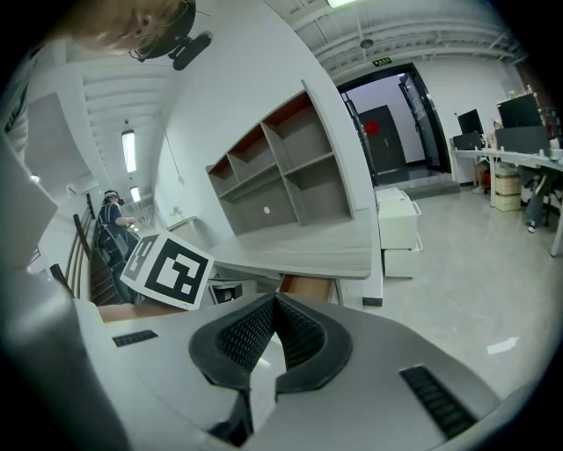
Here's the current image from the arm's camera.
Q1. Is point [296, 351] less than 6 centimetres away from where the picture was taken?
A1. No

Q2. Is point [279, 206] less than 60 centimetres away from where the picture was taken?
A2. No

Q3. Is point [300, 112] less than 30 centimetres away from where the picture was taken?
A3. No

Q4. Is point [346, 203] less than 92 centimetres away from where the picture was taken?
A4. Yes

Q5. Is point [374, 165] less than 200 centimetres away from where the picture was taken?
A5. No

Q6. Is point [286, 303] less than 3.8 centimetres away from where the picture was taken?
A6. No

